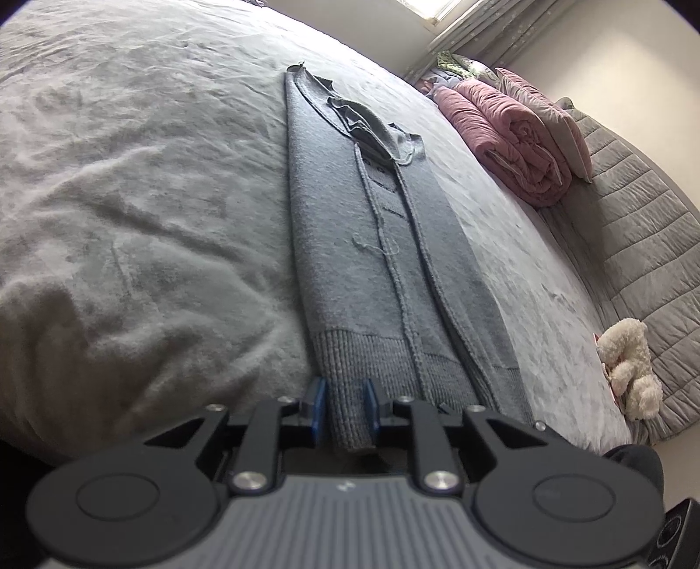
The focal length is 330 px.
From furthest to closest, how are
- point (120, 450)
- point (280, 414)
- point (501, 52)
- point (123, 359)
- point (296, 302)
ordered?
point (501, 52)
point (296, 302)
point (123, 359)
point (280, 414)
point (120, 450)

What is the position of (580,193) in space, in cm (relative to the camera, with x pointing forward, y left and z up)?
(109.7, -103.5, 50.4)

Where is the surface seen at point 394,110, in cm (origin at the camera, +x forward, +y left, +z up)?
(70.0, -12.3, 49.0)

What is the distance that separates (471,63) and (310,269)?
232.0 cm

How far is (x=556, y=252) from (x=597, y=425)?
2.407ft

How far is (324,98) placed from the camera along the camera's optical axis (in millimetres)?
423

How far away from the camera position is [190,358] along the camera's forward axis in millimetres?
135

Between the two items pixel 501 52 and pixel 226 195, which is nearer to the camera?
pixel 226 195

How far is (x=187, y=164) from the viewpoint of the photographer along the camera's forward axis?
0.201 m

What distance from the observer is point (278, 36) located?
0.619 meters

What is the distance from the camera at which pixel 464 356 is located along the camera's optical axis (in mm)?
252

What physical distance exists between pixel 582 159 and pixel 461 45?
61.84 inches

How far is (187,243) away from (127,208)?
44 millimetres

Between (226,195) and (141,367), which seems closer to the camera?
(141,367)

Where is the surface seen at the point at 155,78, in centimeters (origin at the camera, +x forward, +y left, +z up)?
(23.2, 19.5, 23.7)

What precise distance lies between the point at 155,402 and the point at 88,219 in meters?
0.106

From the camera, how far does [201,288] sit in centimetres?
15.7

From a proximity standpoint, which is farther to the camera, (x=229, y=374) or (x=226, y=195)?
(x=226, y=195)

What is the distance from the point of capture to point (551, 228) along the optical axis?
114.9 centimetres

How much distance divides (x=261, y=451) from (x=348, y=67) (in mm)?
1031

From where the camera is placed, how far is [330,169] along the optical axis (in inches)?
11.38

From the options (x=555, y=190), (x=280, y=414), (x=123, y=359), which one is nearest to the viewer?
(x=280, y=414)

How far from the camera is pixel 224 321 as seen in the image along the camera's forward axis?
156 millimetres
